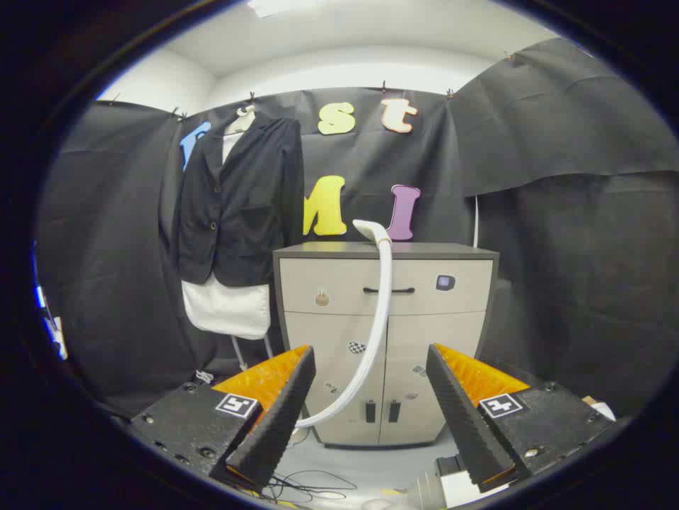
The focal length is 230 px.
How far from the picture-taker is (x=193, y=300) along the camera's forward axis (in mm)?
592

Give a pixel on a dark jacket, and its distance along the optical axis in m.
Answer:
(238, 205), 0.587 m

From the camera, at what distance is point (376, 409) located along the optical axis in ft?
1.853

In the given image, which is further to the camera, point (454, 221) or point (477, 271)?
point (454, 221)

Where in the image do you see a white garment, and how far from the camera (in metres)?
[227, 308], 0.584 metres

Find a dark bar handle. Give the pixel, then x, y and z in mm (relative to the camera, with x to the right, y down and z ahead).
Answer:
[402, 291], at (135, 90, 480)

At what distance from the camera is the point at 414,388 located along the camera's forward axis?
1.751 feet

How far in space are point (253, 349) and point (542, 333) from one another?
1.296 m

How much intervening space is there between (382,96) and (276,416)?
4.652 feet

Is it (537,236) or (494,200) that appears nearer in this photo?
(537,236)

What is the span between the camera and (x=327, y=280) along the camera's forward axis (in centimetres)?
50.3

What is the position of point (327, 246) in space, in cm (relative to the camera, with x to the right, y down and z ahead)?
(-3.3, -2.5, 61.1)

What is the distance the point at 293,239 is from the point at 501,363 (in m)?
0.980

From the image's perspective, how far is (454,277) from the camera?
0.470 meters

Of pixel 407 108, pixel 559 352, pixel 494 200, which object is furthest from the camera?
pixel 407 108

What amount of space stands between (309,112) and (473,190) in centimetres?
94.0

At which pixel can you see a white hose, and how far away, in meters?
(376,332), 0.383 meters

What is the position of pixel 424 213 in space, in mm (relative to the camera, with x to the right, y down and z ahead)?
(408, -237, 1065)

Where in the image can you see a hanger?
(243, 119)

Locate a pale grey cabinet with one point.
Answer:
[438, 318]

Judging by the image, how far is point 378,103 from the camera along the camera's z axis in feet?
3.196

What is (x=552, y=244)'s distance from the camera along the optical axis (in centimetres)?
48.9

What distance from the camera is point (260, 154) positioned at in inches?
23.32
